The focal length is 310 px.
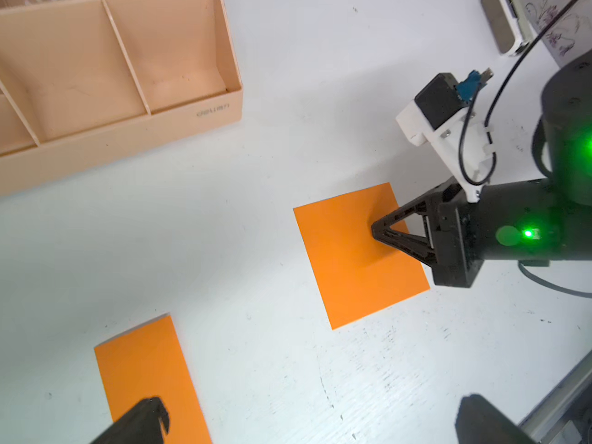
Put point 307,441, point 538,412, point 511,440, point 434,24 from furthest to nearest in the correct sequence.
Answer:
point 434,24 → point 538,412 → point 307,441 → point 511,440

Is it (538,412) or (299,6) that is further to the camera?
(299,6)

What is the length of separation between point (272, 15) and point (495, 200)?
0.321 m

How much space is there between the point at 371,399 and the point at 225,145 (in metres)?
0.270

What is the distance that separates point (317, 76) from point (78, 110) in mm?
240

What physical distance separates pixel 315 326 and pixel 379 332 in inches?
2.55

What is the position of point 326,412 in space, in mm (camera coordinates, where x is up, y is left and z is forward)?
(-158, -27, 265)

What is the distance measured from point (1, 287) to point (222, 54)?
25.4 centimetres

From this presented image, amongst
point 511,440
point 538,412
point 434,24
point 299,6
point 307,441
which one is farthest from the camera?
point 434,24

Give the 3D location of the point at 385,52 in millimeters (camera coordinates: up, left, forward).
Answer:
(204, -116, 403)

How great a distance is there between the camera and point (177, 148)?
309mm

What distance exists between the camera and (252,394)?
0.258 meters

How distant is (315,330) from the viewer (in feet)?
0.933

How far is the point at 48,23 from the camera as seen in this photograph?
22.4 cm

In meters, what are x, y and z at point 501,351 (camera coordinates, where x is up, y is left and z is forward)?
(-0.131, -0.222, 0.316)

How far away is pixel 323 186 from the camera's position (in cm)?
32.9

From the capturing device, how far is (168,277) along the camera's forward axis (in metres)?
0.273

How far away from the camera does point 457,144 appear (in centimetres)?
22.7

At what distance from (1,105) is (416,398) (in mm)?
400

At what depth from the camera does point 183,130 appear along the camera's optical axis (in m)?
0.298

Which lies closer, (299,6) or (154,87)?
(154,87)

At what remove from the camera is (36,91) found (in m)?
0.254

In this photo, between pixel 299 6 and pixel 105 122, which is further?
pixel 299 6
